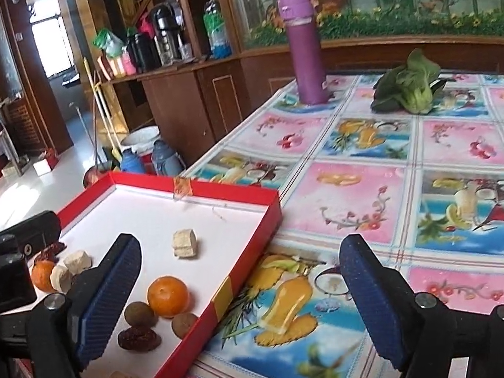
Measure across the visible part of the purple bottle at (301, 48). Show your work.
Real size ≈ 5.8 cm
Edge pixels: (290, 51), (320, 44)
Size in the image = √((320 − 290)² + (51 − 44)²) = 31 px
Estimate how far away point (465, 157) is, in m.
0.316
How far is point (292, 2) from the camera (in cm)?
50.9
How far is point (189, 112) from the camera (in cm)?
166.9
